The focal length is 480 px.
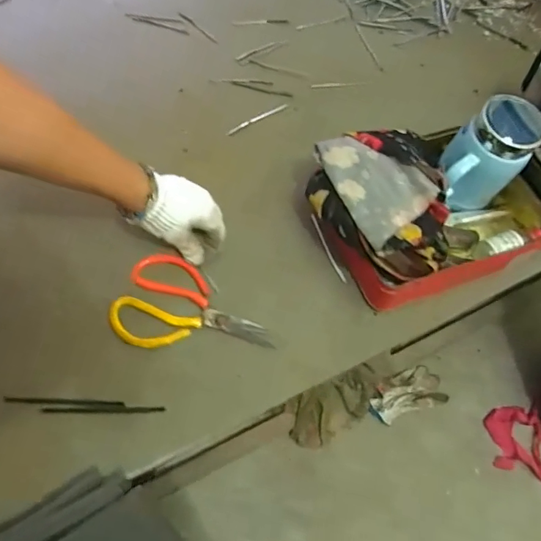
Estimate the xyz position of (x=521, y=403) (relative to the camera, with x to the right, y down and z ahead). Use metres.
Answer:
(0.569, 0.301, 1.083)

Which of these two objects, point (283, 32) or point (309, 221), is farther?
point (283, 32)

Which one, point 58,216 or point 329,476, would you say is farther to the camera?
point 329,476

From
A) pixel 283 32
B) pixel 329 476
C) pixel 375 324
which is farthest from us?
pixel 329 476

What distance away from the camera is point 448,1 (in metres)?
0.850

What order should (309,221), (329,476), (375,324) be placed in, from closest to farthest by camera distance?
(375,324), (309,221), (329,476)

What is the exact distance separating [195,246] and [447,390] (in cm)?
76.7

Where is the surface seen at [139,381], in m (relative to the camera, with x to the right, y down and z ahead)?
(-0.143, 0.121, 0.535)

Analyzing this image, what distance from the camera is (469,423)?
3.479 feet

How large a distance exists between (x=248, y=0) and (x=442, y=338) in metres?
0.825

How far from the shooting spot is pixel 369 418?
107.1 centimetres

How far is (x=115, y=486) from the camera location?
45.2 cm

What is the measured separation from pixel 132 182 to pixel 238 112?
0.301 m

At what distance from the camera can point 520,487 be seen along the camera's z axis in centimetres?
99.7

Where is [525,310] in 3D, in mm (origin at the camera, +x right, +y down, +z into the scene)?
(610, 95, 1135)

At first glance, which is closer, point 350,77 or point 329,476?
point 350,77

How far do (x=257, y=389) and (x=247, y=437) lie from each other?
54.8 cm

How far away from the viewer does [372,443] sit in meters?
1.037

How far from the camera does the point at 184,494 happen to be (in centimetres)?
96.3

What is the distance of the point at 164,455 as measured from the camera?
1.617 feet

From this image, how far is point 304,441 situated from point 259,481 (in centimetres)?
12.1

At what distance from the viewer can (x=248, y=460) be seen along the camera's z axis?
3.314 feet

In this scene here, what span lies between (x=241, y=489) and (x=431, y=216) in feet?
2.366
